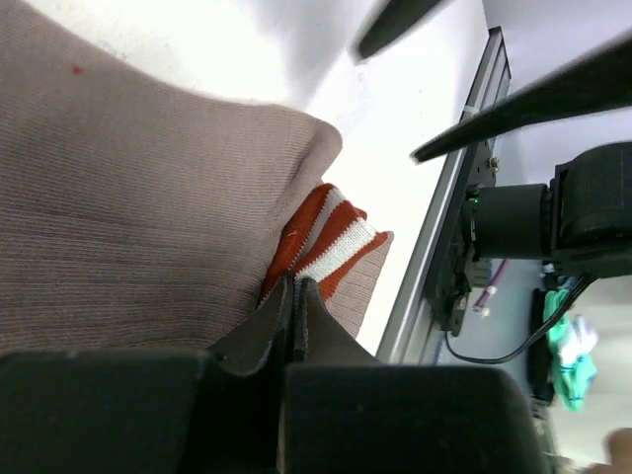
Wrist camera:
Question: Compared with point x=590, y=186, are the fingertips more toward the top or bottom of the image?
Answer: bottom

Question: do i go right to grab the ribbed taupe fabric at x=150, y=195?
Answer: no

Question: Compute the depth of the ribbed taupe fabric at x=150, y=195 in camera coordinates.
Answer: 11.6 cm

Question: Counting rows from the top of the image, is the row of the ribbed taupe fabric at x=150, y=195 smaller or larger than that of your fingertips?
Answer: smaller

